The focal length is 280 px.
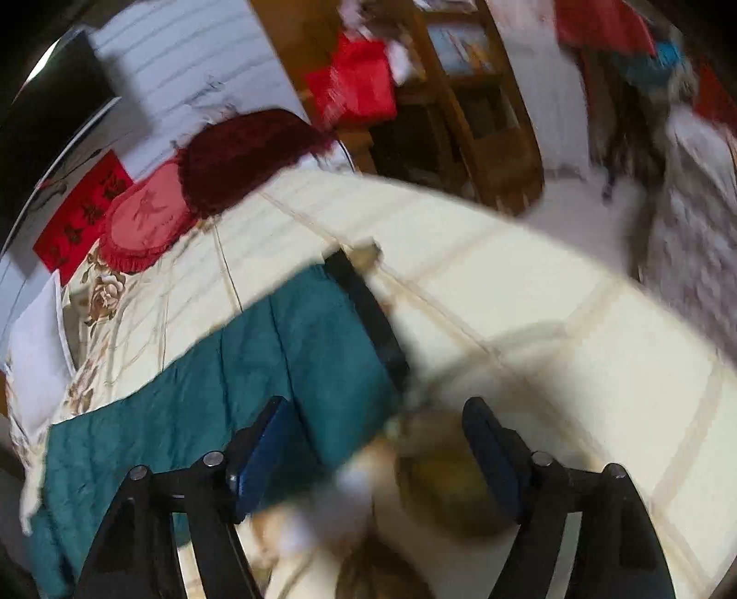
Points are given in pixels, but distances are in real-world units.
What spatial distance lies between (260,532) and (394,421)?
9.5 centimetres

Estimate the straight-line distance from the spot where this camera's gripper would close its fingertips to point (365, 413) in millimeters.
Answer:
10

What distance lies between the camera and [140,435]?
6.00 inches

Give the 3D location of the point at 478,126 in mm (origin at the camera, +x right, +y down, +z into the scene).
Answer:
(329, -612, 663)

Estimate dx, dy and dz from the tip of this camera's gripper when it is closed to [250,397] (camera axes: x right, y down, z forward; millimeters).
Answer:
(-65, 1, 11)

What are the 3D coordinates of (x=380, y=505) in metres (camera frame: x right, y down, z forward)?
(0.005, 0.079, 0.108)

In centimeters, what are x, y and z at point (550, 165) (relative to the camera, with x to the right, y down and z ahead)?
(74.6, -67.1, 86.1)

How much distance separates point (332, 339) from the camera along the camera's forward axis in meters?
0.14

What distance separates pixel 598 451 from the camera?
8.6cm

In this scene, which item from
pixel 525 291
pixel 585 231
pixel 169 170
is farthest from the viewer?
pixel 585 231

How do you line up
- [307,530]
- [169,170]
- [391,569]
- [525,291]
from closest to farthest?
[391,569]
[307,530]
[525,291]
[169,170]

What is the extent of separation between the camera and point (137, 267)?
2.130 ft

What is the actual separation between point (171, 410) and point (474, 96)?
3.215ft

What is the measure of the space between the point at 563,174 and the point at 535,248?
1182mm

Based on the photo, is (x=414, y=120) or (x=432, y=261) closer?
(x=432, y=261)

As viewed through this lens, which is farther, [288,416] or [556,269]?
[556,269]

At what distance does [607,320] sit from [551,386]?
2.25 inches

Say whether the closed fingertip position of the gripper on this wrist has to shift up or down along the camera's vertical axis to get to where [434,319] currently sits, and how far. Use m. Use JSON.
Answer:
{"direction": "up", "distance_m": 0.041}

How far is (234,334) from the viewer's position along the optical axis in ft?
0.58

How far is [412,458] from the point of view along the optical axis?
0.12m

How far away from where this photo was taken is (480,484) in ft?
0.33

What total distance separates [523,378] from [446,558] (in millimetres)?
89

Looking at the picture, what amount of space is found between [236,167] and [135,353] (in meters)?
0.64

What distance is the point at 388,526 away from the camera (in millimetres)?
101

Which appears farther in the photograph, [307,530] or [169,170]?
[169,170]

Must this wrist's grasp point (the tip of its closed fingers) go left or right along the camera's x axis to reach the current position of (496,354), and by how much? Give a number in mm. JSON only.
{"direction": "right", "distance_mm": 63}

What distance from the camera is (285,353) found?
145 mm
